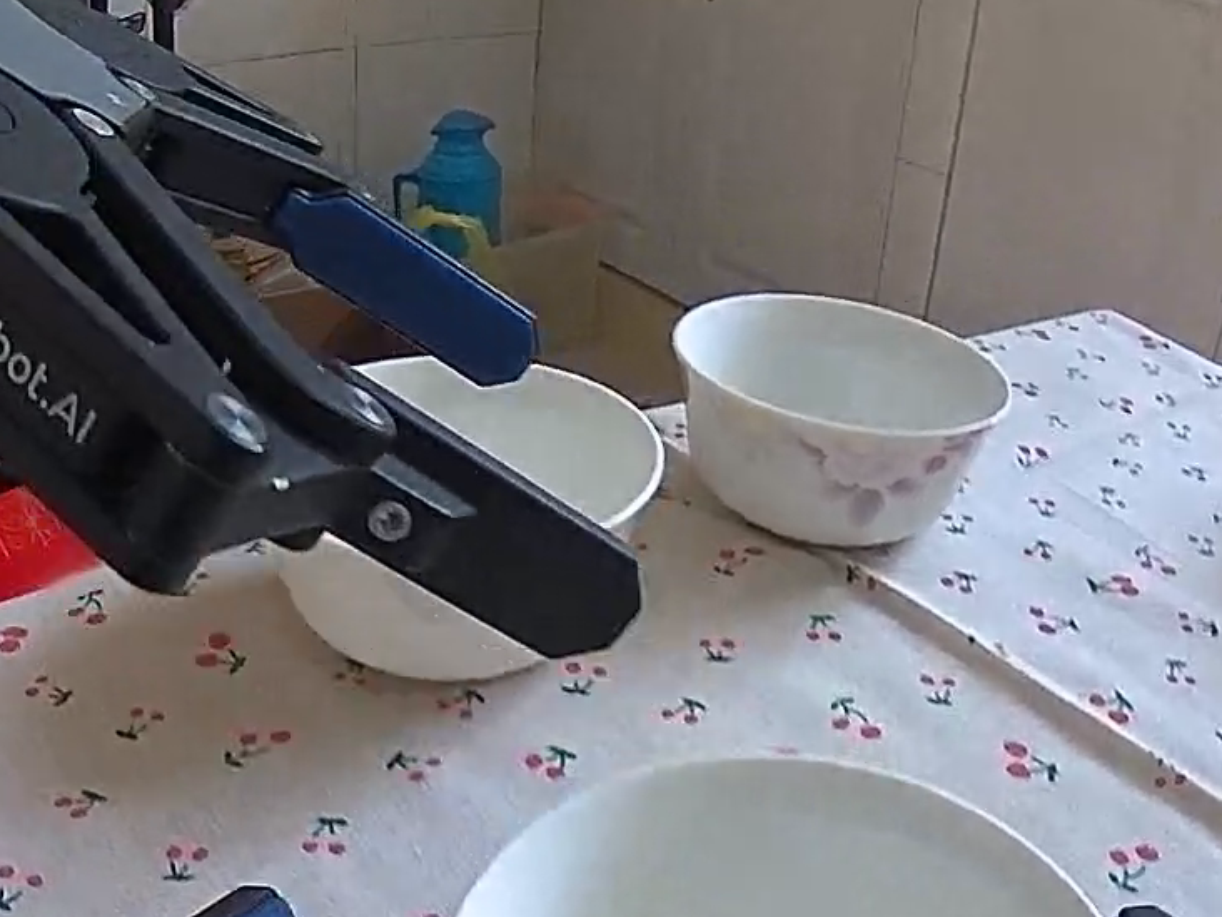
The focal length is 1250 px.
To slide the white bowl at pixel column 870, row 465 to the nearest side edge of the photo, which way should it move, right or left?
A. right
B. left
A. right

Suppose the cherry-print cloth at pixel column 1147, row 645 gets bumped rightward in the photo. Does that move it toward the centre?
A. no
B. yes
A. no

